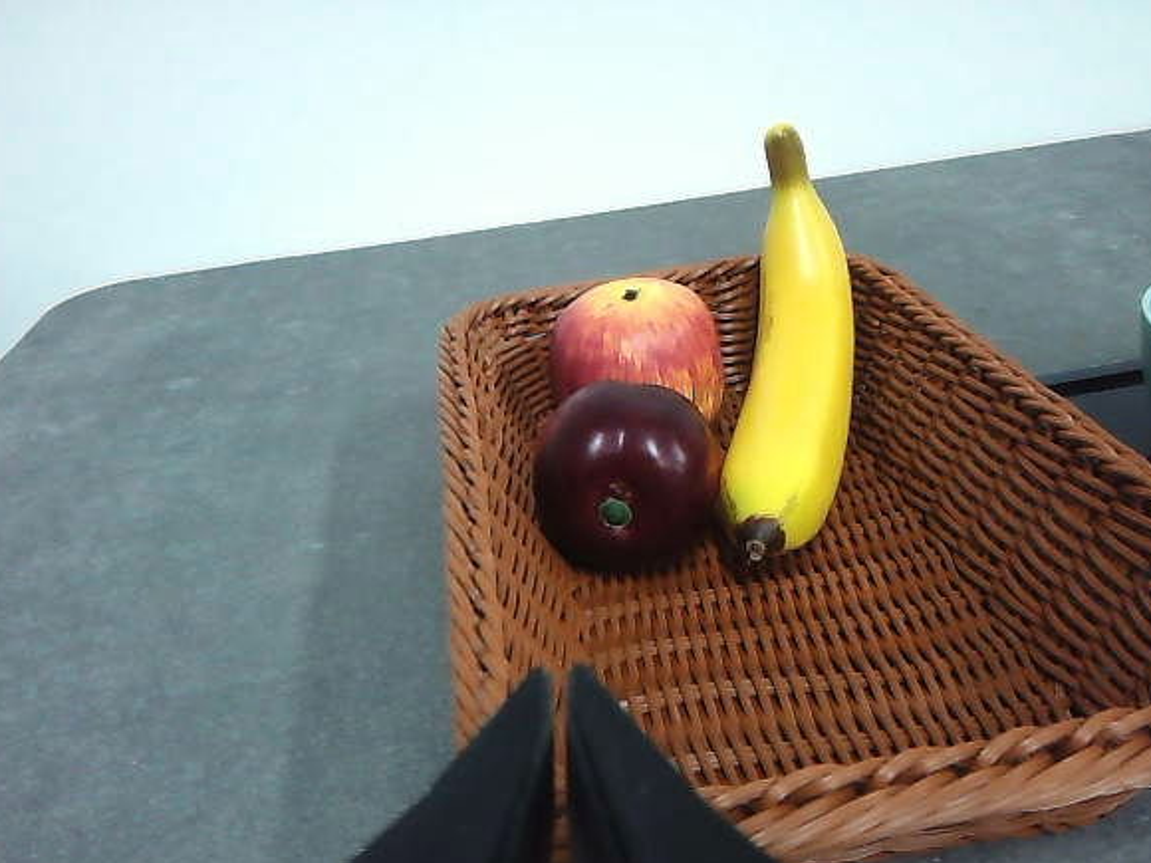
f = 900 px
**Question:** Measured horizontally, which side edge of the photo is a longer distance from the banana: left or right?
**Answer:** Left

**Question:** Compared with the dark maroon round fruit located at (x=628, y=465), does the red apple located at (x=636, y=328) have more room between it and the photo's top edge?
**Answer:** No

**Question:** Which half of the frame is the better place to drop a tool that must not touch the banana, right or left?
**Answer:** Left

